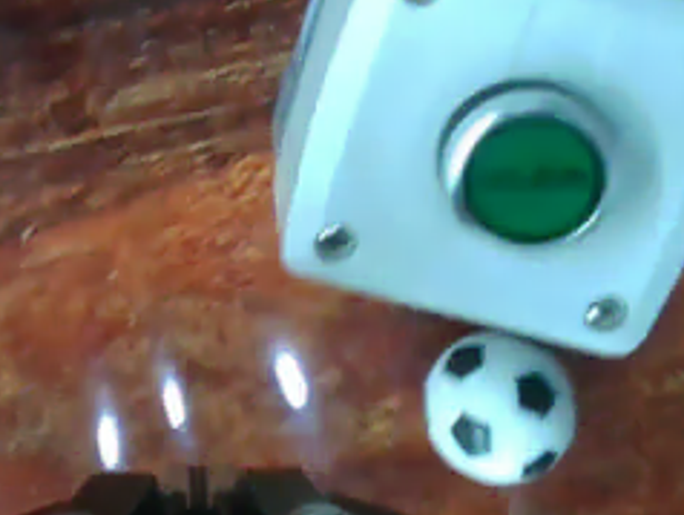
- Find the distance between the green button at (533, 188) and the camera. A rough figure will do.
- 22 cm
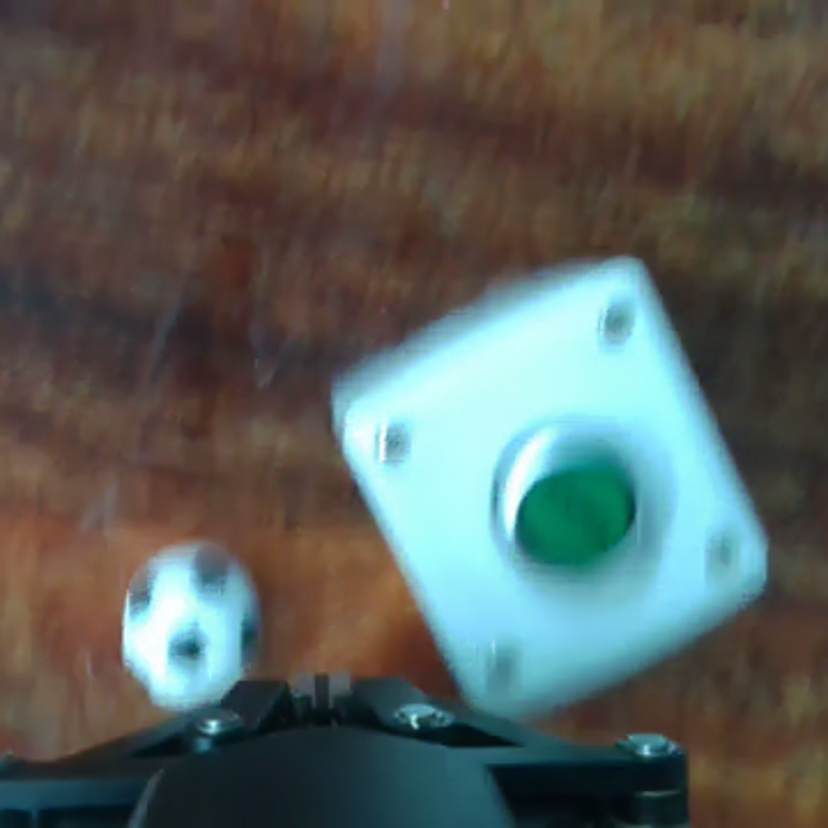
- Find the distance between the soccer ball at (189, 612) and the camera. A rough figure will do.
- 29 cm
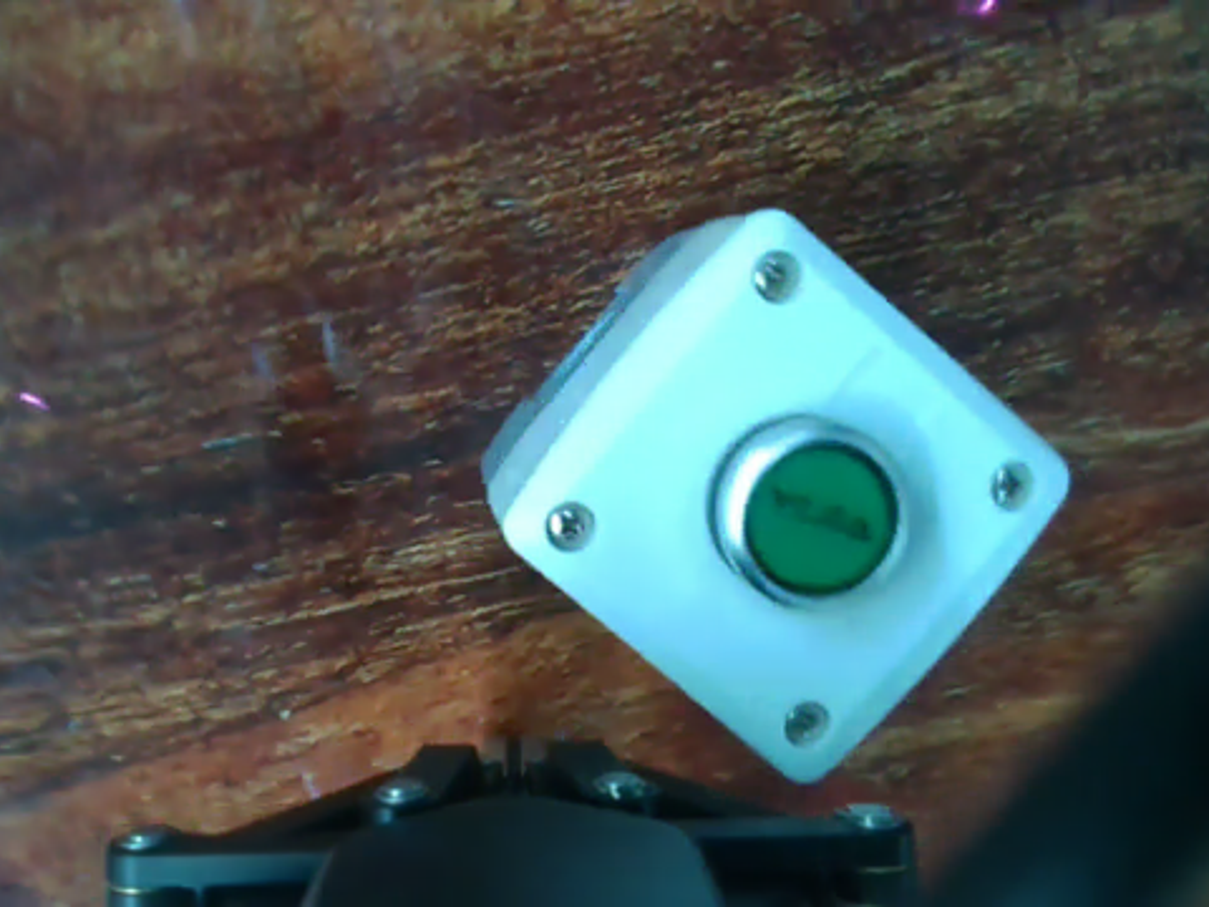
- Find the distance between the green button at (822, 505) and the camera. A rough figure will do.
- 17 cm
